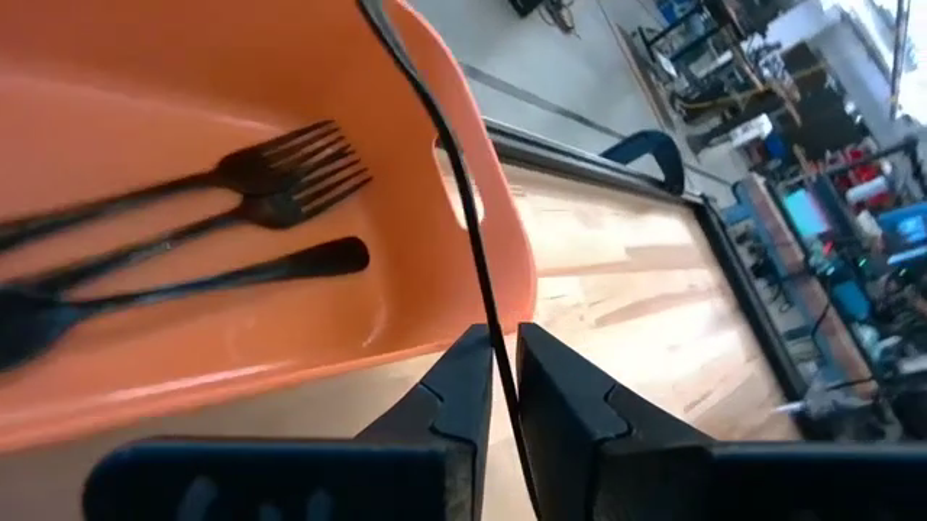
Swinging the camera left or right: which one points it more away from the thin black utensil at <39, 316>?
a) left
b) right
b
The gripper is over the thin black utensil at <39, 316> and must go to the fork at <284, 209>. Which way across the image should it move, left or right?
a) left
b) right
b
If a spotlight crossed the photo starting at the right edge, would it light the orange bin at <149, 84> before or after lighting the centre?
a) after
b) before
a
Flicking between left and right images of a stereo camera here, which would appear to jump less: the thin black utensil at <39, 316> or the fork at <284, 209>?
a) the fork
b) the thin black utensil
a
